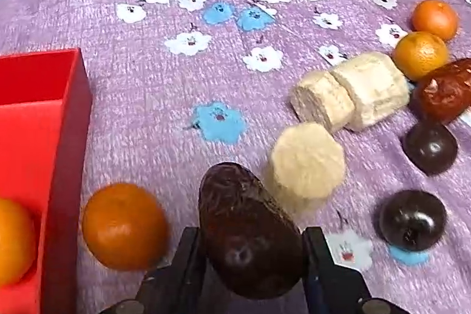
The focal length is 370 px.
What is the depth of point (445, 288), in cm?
13.4
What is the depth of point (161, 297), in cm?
8.5
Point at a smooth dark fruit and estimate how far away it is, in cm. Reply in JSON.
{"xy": [249, 238], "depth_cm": 9.8}
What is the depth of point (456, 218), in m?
0.15
